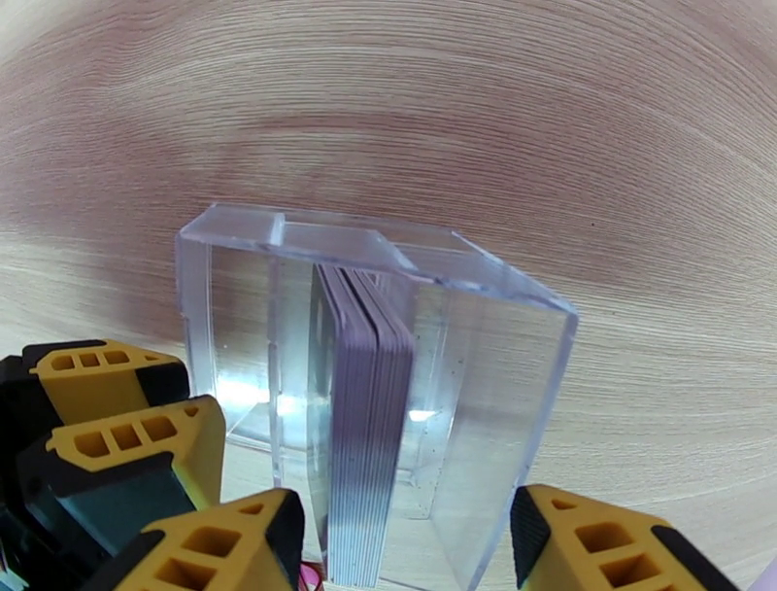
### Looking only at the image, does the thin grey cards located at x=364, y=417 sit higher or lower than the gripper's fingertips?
higher

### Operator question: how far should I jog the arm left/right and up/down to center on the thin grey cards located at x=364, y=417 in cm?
1.0 centimetres left, 2.8 centimetres up

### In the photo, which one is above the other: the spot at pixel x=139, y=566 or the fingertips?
the fingertips

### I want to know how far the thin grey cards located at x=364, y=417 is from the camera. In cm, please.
about 7.9 centimetres

